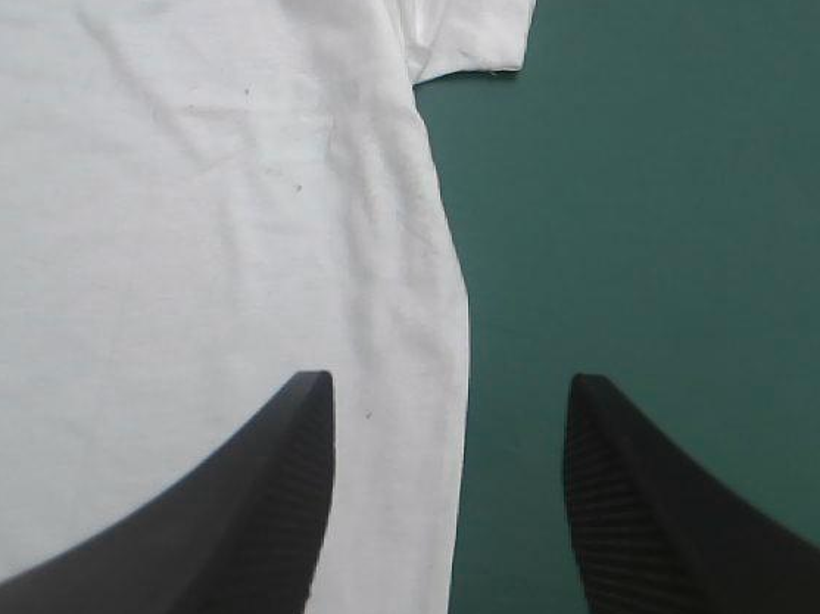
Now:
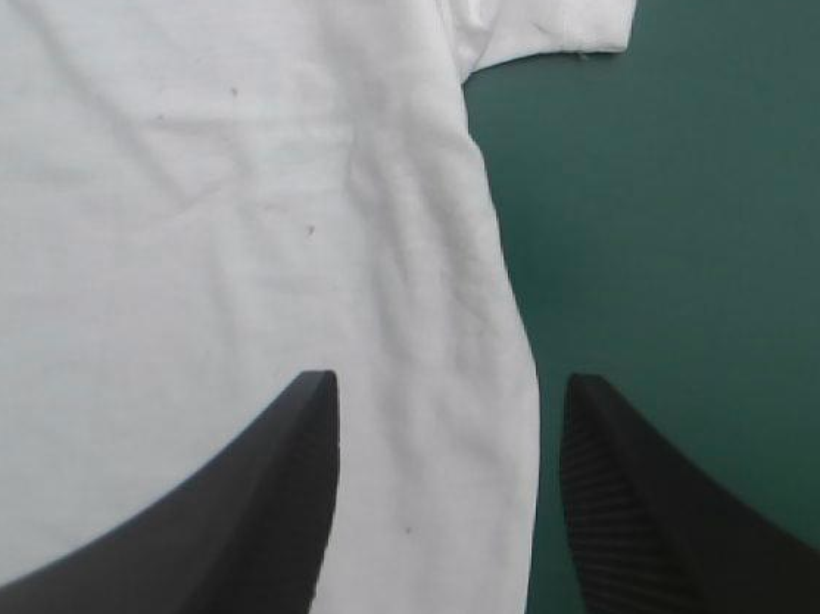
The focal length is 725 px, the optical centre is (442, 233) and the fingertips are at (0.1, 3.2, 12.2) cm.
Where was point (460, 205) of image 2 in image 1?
[410, 159]
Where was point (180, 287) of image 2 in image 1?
[197, 229]
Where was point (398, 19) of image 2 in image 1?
[367, 38]
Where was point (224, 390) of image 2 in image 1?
[226, 307]
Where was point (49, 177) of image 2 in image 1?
[101, 148]
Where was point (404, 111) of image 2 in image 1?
[371, 97]
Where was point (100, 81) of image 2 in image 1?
[147, 81]
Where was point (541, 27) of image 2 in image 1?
[463, 52]
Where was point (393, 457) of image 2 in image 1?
[358, 355]
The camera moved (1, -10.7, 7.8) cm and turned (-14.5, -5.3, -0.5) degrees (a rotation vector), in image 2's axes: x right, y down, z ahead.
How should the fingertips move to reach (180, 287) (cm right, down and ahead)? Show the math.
Same point in image 1: (197, 229)
Lens distortion: small
Without the rotation = (197, 229) rotated by (14.5, 5.3, 0.5) degrees = (264, 42)
Shift in y = 42 - 287 = -245 px
Pixels from centre = 42 - 233 = -191 px
Depth = (focal length * move down - pixels from centre * move ahead) / shift = (725 * (-10.7) - (-191) * 7.8) / (-245) = (-7757.5 - (-1489.8)) / (-245) = -6267.7 / (-245) = 25.6 cm
Right of the camera = (x - centre x) * depth / focal length = (180 - 442) * 25.6 / 725 = -9.3 cm
Down from the camera = (y - centre y) * depth / focal length = (287 - 233) * 25.6 / 725 = 1.9 cm
From the fingertips = (right, down, depth) - fingertips = (-9.3, 1.9, 25.6) - (0.1, 3.2, 12.2) = (-9.4, -1.3, 13.4) cm
Between the fingers? no
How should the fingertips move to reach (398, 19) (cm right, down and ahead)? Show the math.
Same point in image 1: (367, 38)
Lens distortion: small
Without the rotation = (367, 38) rotated by (14.5, 5.3, 0.5) degrees = (433, -177)
Shift in y = -177 - 19 = -196 px
Pixels from centre = -177 - 233 = -410 px
Depth = (focal length * move down - pixels from centre * move ahead) / shift = (725 * (-10.7) - (-410) * 7.8) / (-196) = (-7757.5 - (-3198)) / (-196) = -4559.5 / (-196) = 23.3 cm
Right of the camera = (x - centre x) * depth / focal length = (398 - 442) * 23.3 / 725 = -1.4 cm
Down from the camera = (y - centre y) * depth / focal length = (19 - 233) * 23.3 / 725 = -6.9 cm
From the fingertips = (right, down, depth) - fingertips = (-1.4, -6.9, 23.3) - (0.1, 3.2, 12.2) = (-1.5, -10.1, 11.1) cm
Between the fingers? no
